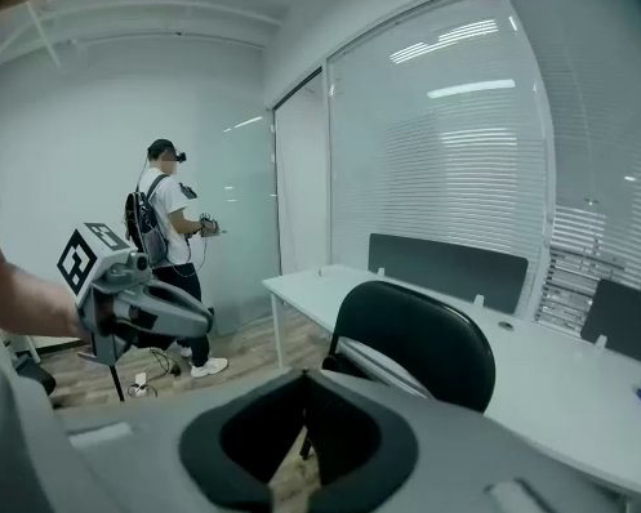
Which is at a greater distance from the camera, the surface at (403, 187) or the surface at (147, 145)?
(a) the surface at (147, 145)
(b) the surface at (403, 187)
(a)
Guess how far the surface at (320, 346) is from the lens.
(a) 75 centimetres
(b) 161 centimetres
(b)
Quick one: the surface at (225, 190) or the surface at (168, 311), which is farther out from the camera?
(a) the surface at (168, 311)
(b) the surface at (225, 190)
(b)
need distance the surface at (225, 190) to the surface at (403, 187)
(a) 118 centimetres
(b) 272 centimetres
(c) 179 centimetres
(d) 412 centimetres
(c)
The surface at (286, 254) and the surface at (321, 175): which is further from the camera?
(a) the surface at (321, 175)
(b) the surface at (286, 254)
(b)
